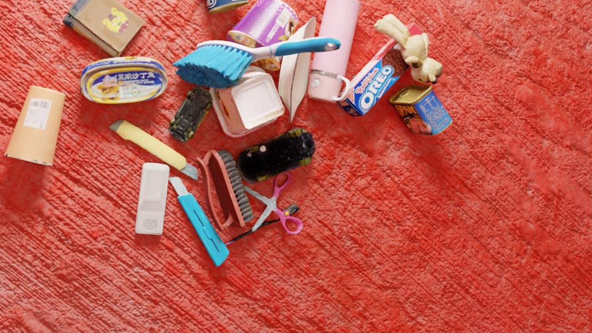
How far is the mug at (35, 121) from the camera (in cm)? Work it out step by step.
Edges: (45, 87), (27, 161)
Actual size across the view ≈ 12.6 cm
Size in the image = √((45 - 27)² + (161 - 87)²) = 76 px
Focal length ≈ 610 px
Distance = focal length × actual size / size in the image = 610 × 12.6 / 76 = 101.1 cm
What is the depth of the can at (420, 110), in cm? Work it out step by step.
Edges: (404, 86), (439, 133)
Actual size across the view ≈ 11.1 cm
Size in the image = √((439 - 404)² + (133 - 86)²) = 59 px
Distance = focal length × actual size / size in the image = 610 × 11.1 / 59 = 114.8 cm
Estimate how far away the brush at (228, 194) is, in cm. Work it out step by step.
Edges: (214, 149), (241, 228)
Actual size across the view ≈ 15.0 cm
Size in the image = √((241 - 214)² + (228 - 149)²) = 83 px
Distance = focal length × actual size / size in the image = 610 × 15.0 / 83 = 110.2 cm
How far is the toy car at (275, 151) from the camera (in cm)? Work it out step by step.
Edges: (238, 171), (313, 140)
Actual size across the view ≈ 15.0 cm
Size in the image = √((313 - 238)² + (171 - 140)²) = 81 px
Distance = focal length × actual size / size in the image = 610 × 15.0 / 81 = 113.0 cm
